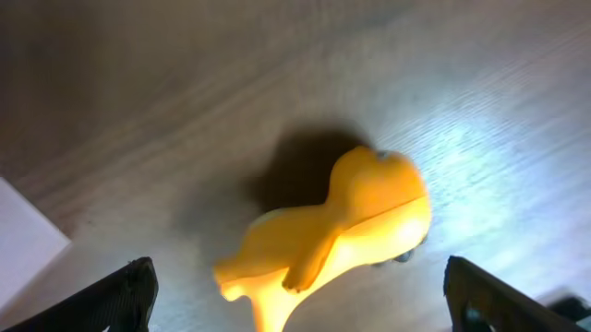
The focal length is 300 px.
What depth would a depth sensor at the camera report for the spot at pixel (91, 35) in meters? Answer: Around 0.175 m.
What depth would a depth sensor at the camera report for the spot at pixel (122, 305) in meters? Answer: Around 0.079 m.
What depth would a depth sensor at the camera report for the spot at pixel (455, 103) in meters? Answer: Around 0.211 m.
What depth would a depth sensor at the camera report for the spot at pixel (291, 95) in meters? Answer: Around 0.198 m.
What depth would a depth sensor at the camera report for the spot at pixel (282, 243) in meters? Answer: Around 0.175 m.
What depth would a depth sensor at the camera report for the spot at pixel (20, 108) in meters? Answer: Around 0.183 m.
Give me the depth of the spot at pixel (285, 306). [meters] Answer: Around 0.179 m.
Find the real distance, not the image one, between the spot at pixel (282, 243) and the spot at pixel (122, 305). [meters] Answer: Around 0.104 m.
